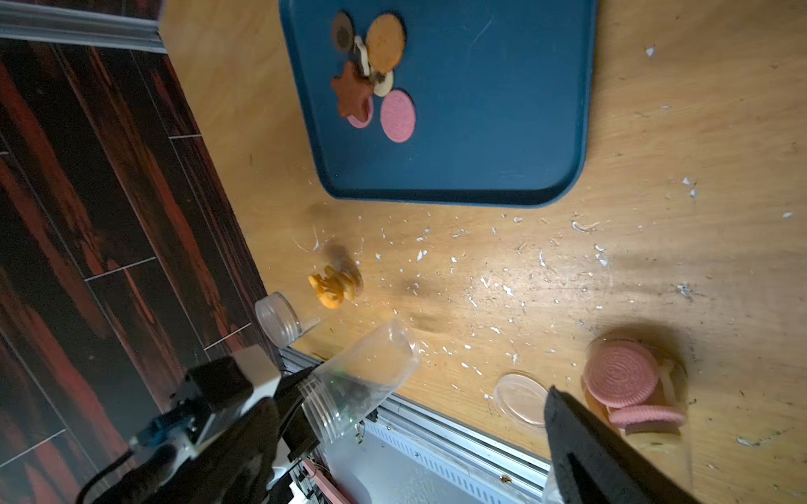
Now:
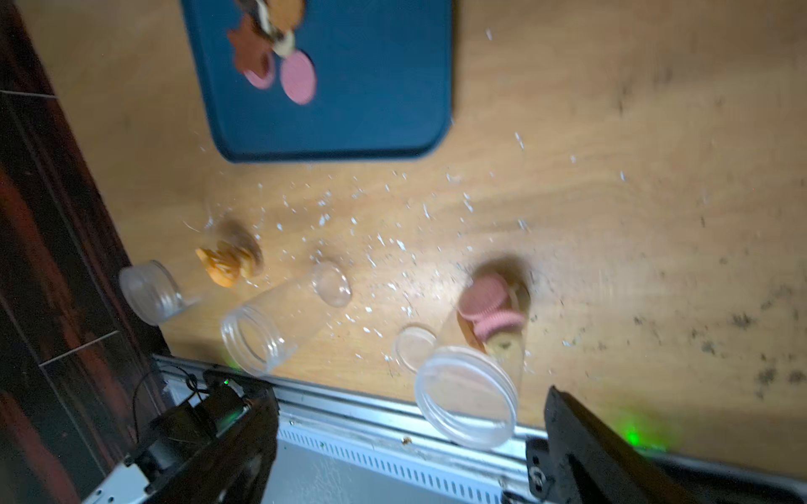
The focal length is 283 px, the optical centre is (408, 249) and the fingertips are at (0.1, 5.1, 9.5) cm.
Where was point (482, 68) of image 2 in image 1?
[635, 97]
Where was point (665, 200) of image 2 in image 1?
out of view
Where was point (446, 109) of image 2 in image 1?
[577, 152]
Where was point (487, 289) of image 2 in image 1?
[628, 367]
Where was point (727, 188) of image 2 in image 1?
out of view
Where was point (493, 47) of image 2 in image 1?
[654, 71]
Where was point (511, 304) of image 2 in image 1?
[664, 392]
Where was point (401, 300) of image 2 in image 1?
[506, 346]
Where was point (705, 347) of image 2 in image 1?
out of view
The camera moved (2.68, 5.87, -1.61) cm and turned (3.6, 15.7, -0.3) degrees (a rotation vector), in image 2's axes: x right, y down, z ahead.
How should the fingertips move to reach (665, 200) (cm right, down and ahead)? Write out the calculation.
In image 1: out of view, so can't triangulate
Estimated depth ~ 19.7 cm
Right of the camera ~ 17.9 cm
Down from the camera ~ -3.2 cm
From the fingertips = (right, down, depth) - fingertips = (17.9, -3.2, 19.7) - (0.1, 5.1, 9.5) = (17.8, -8.3, 10.2) cm
Between the fingers? no
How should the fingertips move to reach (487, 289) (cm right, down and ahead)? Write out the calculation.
In image 1: (628, 367)
Lens distortion: small
Corrected for the turn = (628, 367) rotated by (-3.6, -15.7, 0.3) degrees = (526, 370)
Disparity in y = 370 - 289 = 81 px
Pixels from centre = 370 - 249 = 121 px
Depth = (focal length * move down - pixels from centre * move ahead) / disparity = (283 * 5.87 - 121 * (-1.61)) / 81 = (1661.21 - (-194.81)) / 81 = 1856.02 / 81 = 22.9 cm
Right of the camera ~ 6.4 cm
Down from the camera ~ 3.0 cm
From the fingertips = (right, down, depth) - fingertips = (6.4, 3.0, 22.9) - (0.1, 5.1, 9.5) = (6.3, -2.1, 13.4) cm
Between the fingers? no
